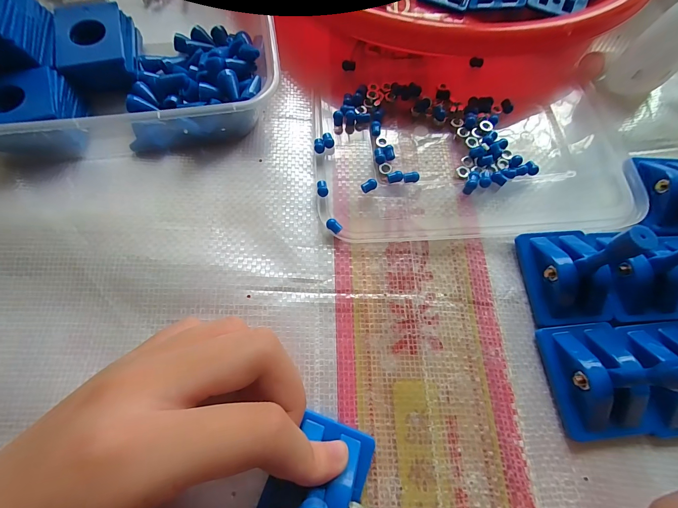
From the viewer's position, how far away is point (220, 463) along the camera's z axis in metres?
0.080

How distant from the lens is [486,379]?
0.133 meters

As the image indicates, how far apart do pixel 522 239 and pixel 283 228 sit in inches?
4.58

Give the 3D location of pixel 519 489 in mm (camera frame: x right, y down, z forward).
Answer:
(69, 90, 119)

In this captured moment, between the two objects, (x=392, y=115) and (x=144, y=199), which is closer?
(x=144, y=199)

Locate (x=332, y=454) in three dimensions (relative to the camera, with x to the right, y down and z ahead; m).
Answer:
(-0.002, 0.068, 0.105)

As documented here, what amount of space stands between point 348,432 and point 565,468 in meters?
0.088

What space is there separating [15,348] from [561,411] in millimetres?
228

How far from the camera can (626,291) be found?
5.53 inches

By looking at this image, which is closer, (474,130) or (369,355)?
(369,355)

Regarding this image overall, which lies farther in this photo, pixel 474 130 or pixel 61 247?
pixel 474 130

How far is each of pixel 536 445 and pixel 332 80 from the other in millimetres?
211

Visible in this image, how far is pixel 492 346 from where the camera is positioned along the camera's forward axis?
0.138 metres

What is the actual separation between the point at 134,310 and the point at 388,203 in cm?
12.9

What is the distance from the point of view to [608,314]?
0.460 ft

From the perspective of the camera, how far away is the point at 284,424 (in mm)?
92

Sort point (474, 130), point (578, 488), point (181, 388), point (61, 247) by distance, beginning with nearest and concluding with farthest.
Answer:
point (181, 388) < point (578, 488) < point (61, 247) < point (474, 130)

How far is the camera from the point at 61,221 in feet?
0.486

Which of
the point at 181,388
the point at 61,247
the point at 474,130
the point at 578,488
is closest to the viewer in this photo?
the point at 181,388

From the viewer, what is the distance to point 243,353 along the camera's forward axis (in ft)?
0.329

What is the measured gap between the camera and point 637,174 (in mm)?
166

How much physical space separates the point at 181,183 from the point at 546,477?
0.691ft

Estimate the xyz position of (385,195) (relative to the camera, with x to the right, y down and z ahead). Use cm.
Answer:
(2.4, -3.0, 16.1)
